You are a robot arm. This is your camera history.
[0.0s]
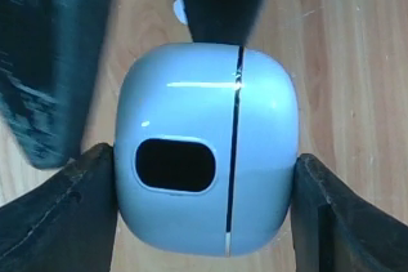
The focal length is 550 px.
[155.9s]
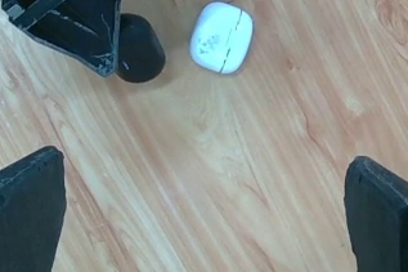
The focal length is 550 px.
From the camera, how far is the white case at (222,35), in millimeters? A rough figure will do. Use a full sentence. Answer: The distance from the camera to the white case at (222,35) is 433 mm.
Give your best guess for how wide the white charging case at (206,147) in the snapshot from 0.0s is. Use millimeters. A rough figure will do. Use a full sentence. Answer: To fit around the white charging case at (206,147) in the snapshot from 0.0s, the fingers should spread 42 mm.
